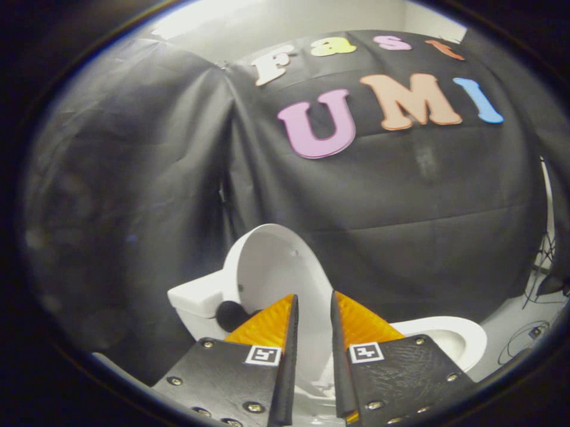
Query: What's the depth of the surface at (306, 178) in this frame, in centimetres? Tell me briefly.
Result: Relative to the camera, the surface at (306, 178) sits at a depth of 75.0 centimetres.
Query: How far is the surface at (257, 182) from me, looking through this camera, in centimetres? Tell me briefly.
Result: The depth of the surface at (257, 182) is 80.4 centimetres.
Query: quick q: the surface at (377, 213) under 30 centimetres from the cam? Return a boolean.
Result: false
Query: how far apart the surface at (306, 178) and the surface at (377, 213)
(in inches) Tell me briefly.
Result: As the crow flies, the surface at (306, 178) to the surface at (377, 213) is 12.4 inches.
